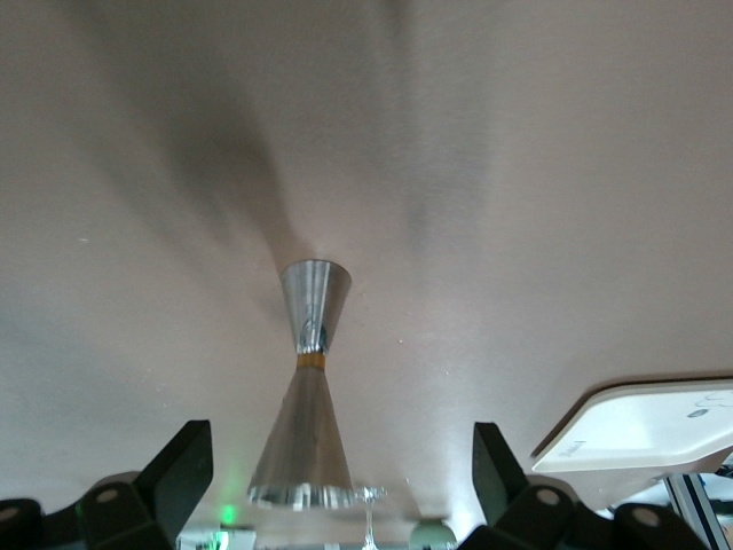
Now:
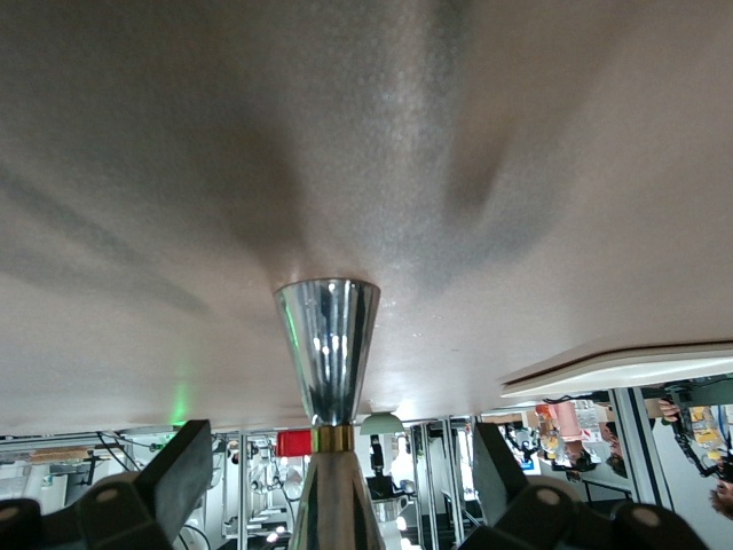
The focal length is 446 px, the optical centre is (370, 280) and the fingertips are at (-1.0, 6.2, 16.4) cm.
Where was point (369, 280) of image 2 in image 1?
[343, 265]
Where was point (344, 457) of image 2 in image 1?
[313, 373]
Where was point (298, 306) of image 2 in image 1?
[293, 278]
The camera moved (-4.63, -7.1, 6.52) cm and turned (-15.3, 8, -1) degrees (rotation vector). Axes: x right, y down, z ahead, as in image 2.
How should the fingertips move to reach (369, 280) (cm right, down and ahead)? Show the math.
Same point in image 1: (343, 265)
Lens distortion: small
With the camera's turn undone = (343, 265) rotated by (15.3, -8, 1) degrees = (278, 139)
Shift in y = 139 - 280 = -141 px
Pixels from centre = 139 - 280 = -141 px
Depth = (focal length · move down - pixels from centre · move ahead) / shift = (446 · (-7.1) - (-141) · 6.52) / (-141) = (-3166.6 - (-919.32)) / (-141) = -2247.28 / (-141) = 15.9 cm
Right of the camera = (x - centre x) · depth / focal length = (369 - 370) · 15.9 / 446 = 0.0 cm
Down from the camera = (y - centre y) · depth / focal length = (280 - 280) · 15.9 / 446 = 0.0 cm
From the fingertips = (right, down, depth) - fingertips = (0.0, 0.0, 15.9) - (-1.0, 6.2, 16.4) = (1.0, -6.2, -0.5) cm
Between the fingers? no
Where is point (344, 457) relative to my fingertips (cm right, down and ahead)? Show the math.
Same point in image 1: (313, 373)
Lens distortion: small
With the camera's turn undone = (313, 373) rotated by (15.3, -8, 1) degrees = (249, 252)
Shift in y = 252 - 457 = -205 px
Pixels from centre = 252 - 280 = -28 px
Depth = (focal length · move down - pixels from centre · move ahead) / shift = (446 · (-7.1) - (-28) · 6.52) / (-205) = (-3166.6 - (-182.56)) / (-205) = -2984.04 / (-205) = 14.6 cm
Right of the camera = (x - centre x) · depth / focal length = (344 - 370) · 14.6 / 446 = -0.9 cm
Down from the camera = (y - centre y) · depth / focal length = (457 - 280) · 14.6 / 446 = 5.8 cm
From the fingertips = (right, down, depth) - fingertips = (-0.9, 5.8, 14.6) - (-1.0, 6.2, 16.4) = (0.1, -0.4, -1.8) cm
Between the fingers? yes
